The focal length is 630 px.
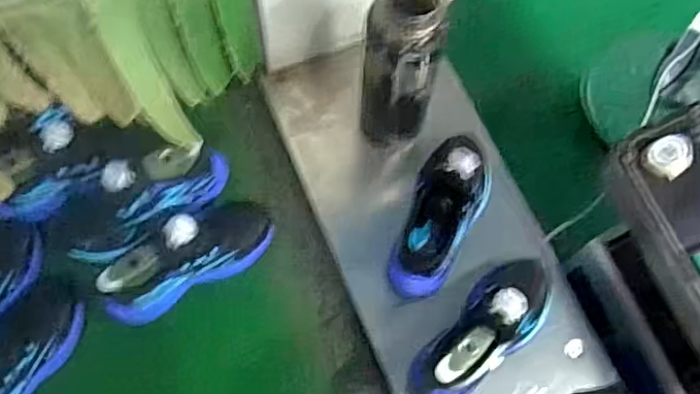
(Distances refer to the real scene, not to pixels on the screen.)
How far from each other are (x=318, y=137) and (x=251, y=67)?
0.403 ft

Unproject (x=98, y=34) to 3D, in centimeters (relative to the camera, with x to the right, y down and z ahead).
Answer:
(-25.8, -16.5, 64.9)

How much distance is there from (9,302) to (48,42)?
290 millimetres

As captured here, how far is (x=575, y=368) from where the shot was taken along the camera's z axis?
2.291 feet

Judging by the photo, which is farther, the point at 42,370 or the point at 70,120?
the point at 70,120

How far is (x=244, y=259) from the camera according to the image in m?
0.733

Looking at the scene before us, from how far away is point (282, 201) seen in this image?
0.789 metres

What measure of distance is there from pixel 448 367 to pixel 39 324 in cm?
43.6

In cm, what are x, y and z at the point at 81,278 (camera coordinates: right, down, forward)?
(-30.6, 9.4, 70.1)

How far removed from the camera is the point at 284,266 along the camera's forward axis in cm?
76.8

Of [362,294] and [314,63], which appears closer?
[362,294]

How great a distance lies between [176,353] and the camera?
735 mm

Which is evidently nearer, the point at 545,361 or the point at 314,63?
the point at 545,361

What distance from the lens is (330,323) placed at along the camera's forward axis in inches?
29.04

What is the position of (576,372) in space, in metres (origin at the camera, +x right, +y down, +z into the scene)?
(0.252, 0.197, 0.694)

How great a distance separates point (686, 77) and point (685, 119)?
3.033ft

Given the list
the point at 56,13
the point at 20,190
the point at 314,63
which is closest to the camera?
the point at 56,13

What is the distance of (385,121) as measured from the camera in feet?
2.451

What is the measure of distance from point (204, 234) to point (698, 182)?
1.681 ft

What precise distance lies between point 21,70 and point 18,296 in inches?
9.94

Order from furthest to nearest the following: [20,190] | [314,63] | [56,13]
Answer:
1. [314,63]
2. [20,190]
3. [56,13]

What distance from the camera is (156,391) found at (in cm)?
71.6

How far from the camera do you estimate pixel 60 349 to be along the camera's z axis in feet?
2.237
